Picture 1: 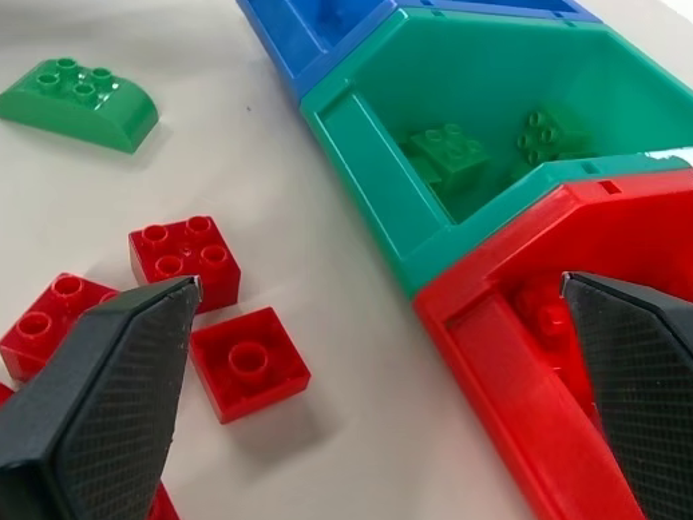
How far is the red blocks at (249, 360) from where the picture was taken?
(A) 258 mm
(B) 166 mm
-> B
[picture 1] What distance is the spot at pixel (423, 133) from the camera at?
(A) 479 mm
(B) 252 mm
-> B
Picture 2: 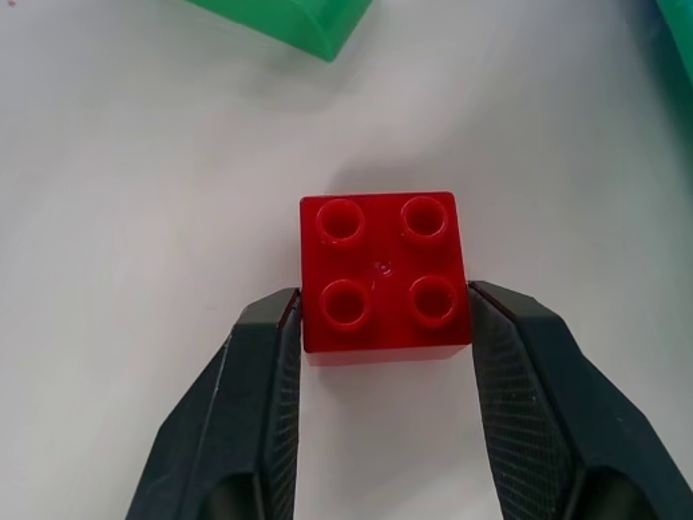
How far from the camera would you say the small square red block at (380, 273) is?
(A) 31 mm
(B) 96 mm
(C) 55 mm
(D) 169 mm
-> B
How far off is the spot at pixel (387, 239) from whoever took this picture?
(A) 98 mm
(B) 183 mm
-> A
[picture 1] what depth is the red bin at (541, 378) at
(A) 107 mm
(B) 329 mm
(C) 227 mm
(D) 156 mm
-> D
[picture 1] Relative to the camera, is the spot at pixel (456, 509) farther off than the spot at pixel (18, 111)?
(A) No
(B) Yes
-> A
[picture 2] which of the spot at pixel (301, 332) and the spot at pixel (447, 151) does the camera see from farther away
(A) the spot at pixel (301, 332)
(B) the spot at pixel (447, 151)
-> B
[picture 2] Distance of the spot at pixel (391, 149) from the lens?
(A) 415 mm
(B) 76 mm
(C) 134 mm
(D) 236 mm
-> C
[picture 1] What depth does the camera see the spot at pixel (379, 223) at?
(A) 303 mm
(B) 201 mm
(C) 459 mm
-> B
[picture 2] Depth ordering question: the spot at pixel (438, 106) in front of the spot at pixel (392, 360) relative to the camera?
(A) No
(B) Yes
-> A
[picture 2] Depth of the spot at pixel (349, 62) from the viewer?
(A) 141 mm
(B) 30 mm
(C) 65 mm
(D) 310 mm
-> A
